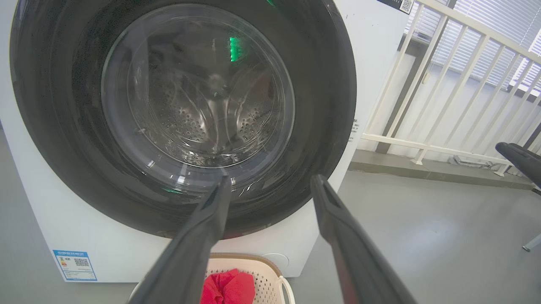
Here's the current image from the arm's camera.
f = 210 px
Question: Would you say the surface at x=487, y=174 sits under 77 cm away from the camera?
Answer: no

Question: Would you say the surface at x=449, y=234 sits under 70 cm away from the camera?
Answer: no

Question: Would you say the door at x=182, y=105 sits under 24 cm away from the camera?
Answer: no

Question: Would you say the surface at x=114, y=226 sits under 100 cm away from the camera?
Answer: yes

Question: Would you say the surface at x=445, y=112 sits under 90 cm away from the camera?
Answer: no

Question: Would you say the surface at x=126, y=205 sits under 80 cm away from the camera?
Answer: yes

